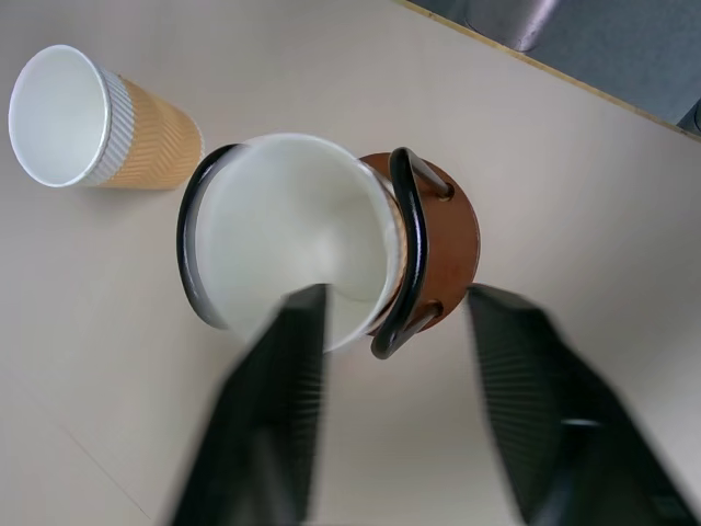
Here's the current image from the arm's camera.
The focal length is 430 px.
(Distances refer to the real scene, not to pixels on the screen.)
Can you measure the point at (536, 232) to the point at (518, 169)?
35 mm.
How much more depth does the point at (387, 118) have than the point at (111, 149)?
36 mm.
Work out which of the point at (536, 232) and the point at (288, 301) is closer to the camera.
The point at (288, 301).
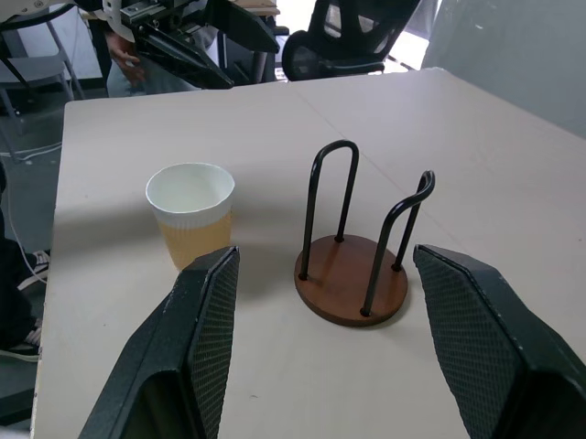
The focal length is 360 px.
Can you measure the point at (183, 78) to the point at (62, 258)?
220 mm.
Work out which of the point at (449, 240) and the point at (443, 321) is closer to the camera.
The point at (443, 321).
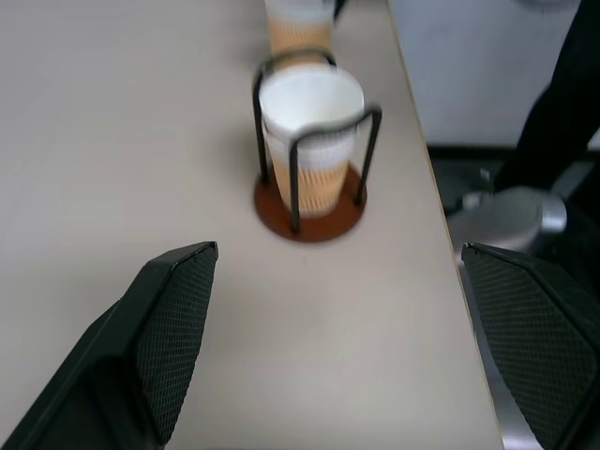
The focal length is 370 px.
Can you measure the point at (262, 152) to the point at (306, 169)?
73 mm.
Work out which of the point at (177, 277) and the point at (306, 169) is closer to the camera.
The point at (177, 277).
